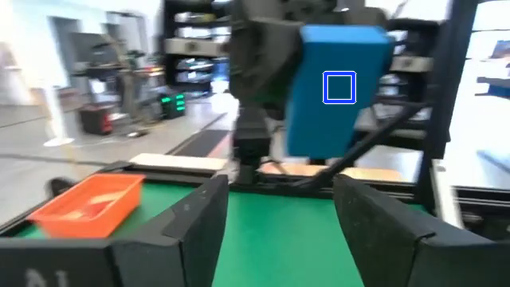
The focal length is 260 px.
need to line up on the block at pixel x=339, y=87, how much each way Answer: The horizontal and vertical correction to target the block at pixel x=339, y=87 is 2.4 cm right and 4.1 cm up.
